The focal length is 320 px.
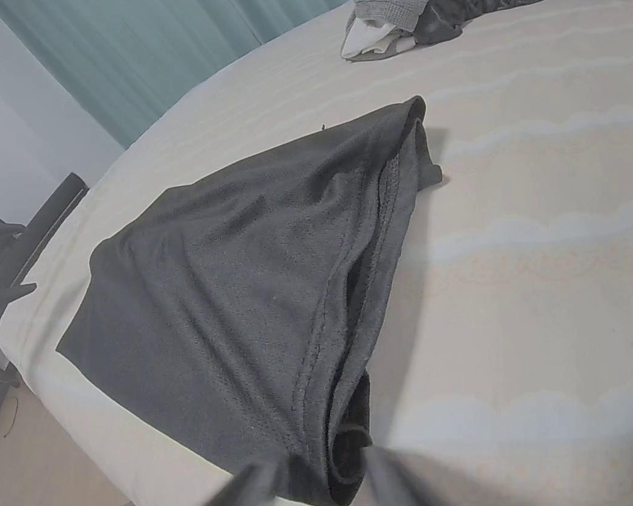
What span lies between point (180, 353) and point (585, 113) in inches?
11.13

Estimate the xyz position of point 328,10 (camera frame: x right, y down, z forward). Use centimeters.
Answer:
(5.7, -118.3, 135.3)

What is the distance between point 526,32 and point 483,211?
26.0cm

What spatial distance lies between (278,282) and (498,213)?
11.7 cm

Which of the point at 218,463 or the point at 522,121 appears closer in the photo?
the point at 218,463

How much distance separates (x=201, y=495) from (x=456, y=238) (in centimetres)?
16.7

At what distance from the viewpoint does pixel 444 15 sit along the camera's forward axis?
0.984 feet

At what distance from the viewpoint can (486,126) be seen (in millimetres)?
178

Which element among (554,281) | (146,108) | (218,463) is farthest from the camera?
(146,108)

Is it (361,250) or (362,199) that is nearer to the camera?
(361,250)

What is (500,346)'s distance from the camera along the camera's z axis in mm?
96

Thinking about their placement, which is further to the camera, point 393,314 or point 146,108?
point 146,108

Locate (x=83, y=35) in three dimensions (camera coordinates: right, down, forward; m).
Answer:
(-1.540, -1.504, 1.613)

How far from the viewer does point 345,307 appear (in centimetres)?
14.0

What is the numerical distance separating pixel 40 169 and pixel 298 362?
288.2 cm

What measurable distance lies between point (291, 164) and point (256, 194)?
0.111ft

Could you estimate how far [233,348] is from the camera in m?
0.159

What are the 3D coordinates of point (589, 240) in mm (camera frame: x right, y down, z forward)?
(107, -8, 102)

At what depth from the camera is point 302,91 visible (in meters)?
0.407

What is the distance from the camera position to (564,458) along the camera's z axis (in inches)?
2.53

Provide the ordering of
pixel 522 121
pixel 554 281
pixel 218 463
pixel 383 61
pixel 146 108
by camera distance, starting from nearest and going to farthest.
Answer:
pixel 554 281 < pixel 218 463 < pixel 522 121 < pixel 383 61 < pixel 146 108

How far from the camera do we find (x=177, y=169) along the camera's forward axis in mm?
473

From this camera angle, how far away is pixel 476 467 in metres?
0.075
